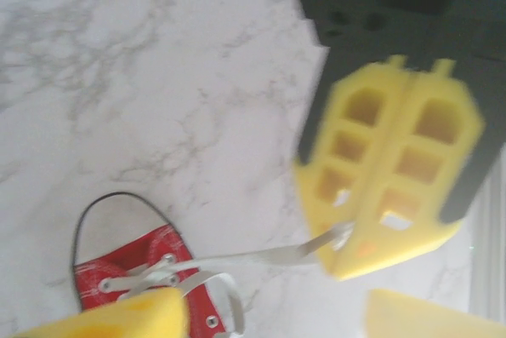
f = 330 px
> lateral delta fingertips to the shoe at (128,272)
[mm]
The lateral offset of the shoe at (128,272) from the gripper fingertips is 104 millimetres left.
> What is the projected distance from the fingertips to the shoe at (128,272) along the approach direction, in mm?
The along-axis distance from the fingertips to the shoe at (128,272) works out to 110 millimetres.
